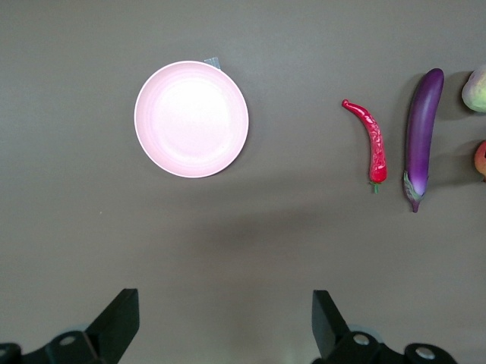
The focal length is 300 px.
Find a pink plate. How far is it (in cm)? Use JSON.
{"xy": [191, 111], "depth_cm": 51.7}
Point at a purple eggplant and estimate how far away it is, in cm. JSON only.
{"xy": [426, 98], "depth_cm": 48.5}
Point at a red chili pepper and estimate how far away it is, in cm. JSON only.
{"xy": [378, 161], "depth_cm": 52.0}
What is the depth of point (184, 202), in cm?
56.2
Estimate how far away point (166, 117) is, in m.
0.52
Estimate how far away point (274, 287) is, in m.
0.60
